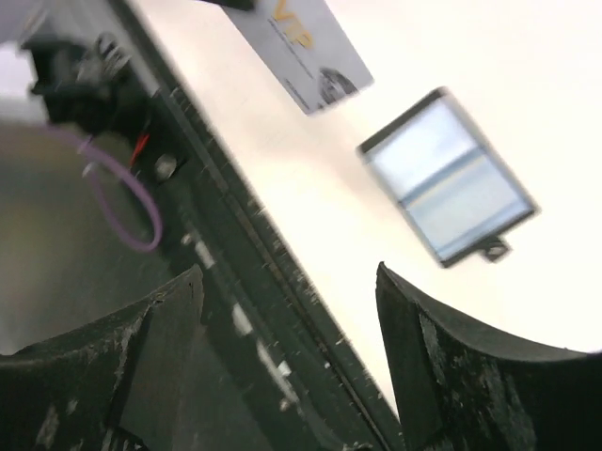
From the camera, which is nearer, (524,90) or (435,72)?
(524,90)

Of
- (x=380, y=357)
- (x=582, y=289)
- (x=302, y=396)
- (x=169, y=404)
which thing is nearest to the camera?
(x=169, y=404)

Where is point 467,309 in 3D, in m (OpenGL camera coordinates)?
(0.165, -0.083, -0.370)

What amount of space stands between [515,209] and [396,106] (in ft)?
0.52

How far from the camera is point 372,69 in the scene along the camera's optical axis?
40.1 cm

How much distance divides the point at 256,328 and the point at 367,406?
0.15 m

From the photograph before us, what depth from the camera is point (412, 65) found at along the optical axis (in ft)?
1.27

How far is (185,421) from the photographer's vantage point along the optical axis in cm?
48.7

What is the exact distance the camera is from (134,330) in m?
0.09

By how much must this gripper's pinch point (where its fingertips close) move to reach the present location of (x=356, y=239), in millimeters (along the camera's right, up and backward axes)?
(64, 7, -259)

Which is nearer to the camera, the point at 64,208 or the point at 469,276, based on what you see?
the point at 469,276

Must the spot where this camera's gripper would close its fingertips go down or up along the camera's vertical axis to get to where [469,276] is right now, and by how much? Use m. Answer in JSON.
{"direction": "down", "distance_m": 0.030}

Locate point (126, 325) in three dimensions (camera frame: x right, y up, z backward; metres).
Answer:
(-0.043, -0.024, -0.088)

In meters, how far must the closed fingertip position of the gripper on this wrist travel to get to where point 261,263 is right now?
0.30

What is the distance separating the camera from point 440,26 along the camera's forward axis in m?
0.38

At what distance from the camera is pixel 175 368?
11.4 cm

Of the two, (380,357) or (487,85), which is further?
(380,357)

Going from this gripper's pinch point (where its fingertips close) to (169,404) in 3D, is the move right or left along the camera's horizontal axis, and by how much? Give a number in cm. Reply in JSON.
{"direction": "left", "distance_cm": 3.4}

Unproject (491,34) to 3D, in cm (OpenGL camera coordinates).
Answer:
(18.6, 19.1, -36.1)

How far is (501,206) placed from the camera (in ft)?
1.16

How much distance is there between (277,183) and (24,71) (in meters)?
0.28

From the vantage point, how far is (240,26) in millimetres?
201

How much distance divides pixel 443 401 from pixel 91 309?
586 mm

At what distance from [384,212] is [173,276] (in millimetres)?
288

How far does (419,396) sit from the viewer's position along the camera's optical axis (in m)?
0.09

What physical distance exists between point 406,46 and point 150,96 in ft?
1.11

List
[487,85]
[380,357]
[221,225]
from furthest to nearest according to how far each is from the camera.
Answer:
1. [221,225]
2. [380,357]
3. [487,85]
